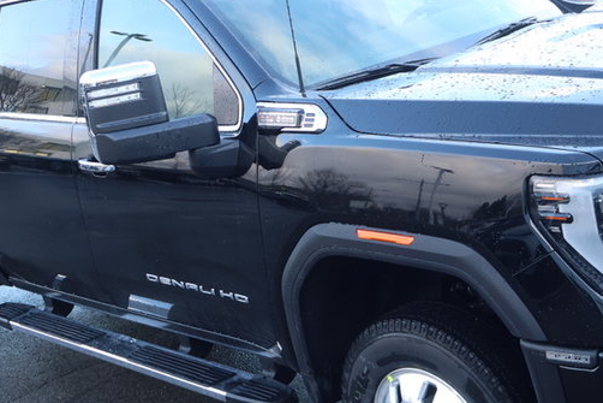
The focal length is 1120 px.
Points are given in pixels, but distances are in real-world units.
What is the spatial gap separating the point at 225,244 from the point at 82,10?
1310 mm

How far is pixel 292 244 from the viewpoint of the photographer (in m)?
3.72

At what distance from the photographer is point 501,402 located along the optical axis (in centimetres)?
323

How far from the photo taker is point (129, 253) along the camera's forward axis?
14.9 feet

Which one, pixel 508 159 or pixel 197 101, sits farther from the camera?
pixel 197 101

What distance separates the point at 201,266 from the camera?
4200 mm

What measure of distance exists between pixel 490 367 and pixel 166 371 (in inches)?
61.6

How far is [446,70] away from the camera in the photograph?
3762mm

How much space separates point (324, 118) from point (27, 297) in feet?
14.3

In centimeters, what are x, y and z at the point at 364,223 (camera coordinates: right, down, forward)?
(19, 7, 341)

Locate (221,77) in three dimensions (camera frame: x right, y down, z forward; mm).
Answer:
(-283, -440, 3975)

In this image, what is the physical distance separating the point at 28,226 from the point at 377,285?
6.26 feet

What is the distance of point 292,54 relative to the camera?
13.1 feet

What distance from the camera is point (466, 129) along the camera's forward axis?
3235mm

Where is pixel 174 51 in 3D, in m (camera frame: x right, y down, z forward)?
(-0.48, -0.57, 4.22)

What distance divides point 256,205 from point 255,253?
19cm

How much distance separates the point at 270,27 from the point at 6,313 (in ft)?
7.24

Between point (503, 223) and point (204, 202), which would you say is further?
point (204, 202)

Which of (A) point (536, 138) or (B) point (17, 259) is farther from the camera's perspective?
(B) point (17, 259)

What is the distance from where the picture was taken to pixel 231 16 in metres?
4.08

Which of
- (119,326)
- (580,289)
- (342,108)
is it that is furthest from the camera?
(119,326)

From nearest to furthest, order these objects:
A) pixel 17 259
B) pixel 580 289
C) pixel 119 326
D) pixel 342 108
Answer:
1. pixel 580 289
2. pixel 342 108
3. pixel 17 259
4. pixel 119 326

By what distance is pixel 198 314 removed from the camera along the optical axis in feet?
14.3
